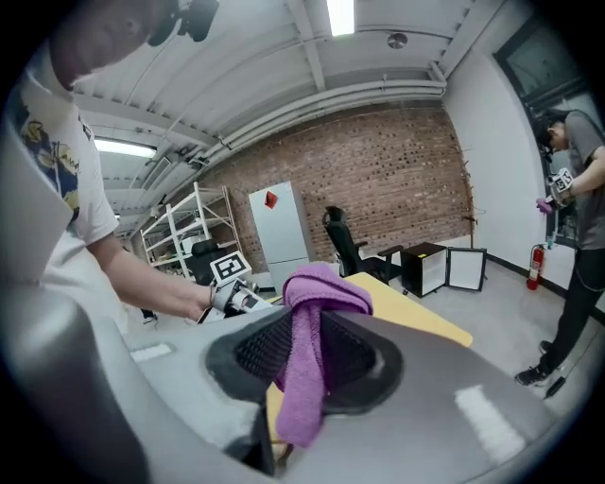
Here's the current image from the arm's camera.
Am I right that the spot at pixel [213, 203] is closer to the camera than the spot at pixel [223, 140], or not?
no

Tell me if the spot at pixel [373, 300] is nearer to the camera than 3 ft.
yes

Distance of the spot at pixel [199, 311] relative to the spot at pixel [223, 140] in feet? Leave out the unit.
7.6

